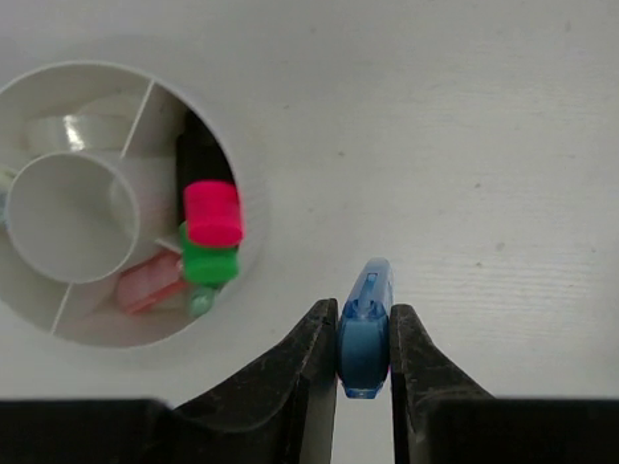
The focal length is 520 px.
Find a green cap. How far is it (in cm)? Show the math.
Location: (211, 267)
Endpoints: (183, 255), (235, 250)
Size in pixels = sqrt((235 - 183)**2 + (255 - 250)**2) = 52 px
Actual size ~ 2.5 cm
Depth = focal length * actual size / size in pixels = 520 * 2.5 / 52 = 25.0 cm
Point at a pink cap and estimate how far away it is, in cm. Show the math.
Location: (211, 200)
Endpoints: (186, 214), (240, 214)
Size in pixels = 240 - 186 = 54 px
Actual size ~ 2.6 cm
Depth = focal length * actual size / size in pixels = 520 * 2.6 / 54 = 25.0 cm
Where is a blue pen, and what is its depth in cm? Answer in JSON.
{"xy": [363, 324], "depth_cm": 13.3}
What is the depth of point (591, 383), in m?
0.384
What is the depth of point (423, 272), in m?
0.367
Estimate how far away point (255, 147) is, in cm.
35.0
